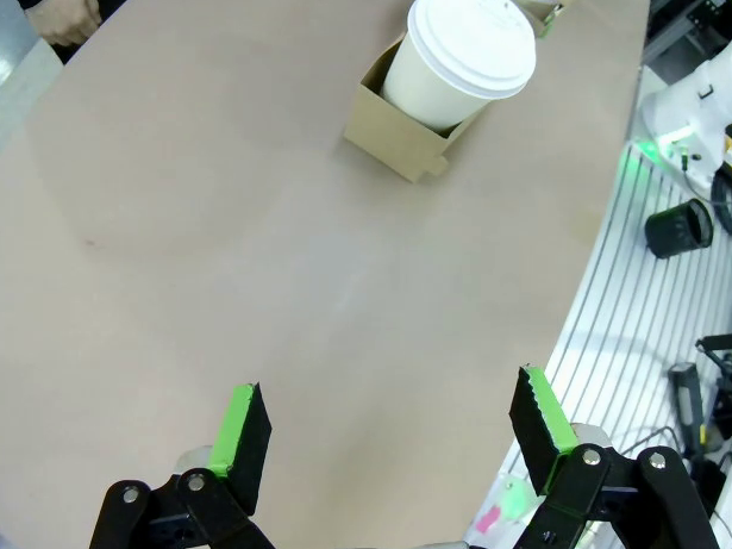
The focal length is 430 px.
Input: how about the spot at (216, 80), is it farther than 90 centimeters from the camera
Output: no
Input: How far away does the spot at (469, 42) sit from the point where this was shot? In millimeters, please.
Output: 236 millimeters
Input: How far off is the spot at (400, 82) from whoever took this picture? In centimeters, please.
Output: 28.8 centimeters
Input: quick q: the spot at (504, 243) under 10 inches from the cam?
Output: no
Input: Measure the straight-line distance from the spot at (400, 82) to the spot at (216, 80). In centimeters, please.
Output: 21.0 centimeters
